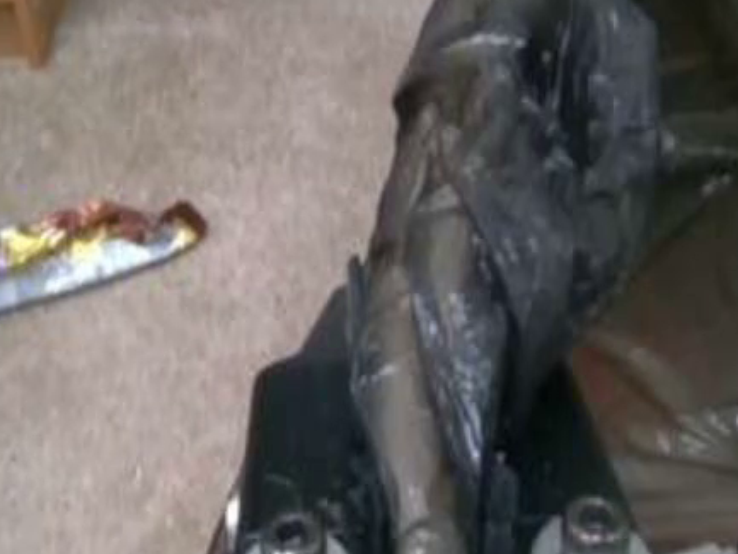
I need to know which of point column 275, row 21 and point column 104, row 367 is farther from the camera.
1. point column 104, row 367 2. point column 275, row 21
2
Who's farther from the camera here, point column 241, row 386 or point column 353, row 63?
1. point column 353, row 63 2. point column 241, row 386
1
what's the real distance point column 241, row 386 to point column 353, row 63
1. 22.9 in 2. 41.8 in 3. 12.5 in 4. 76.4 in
3
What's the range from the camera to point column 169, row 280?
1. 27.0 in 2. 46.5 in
1
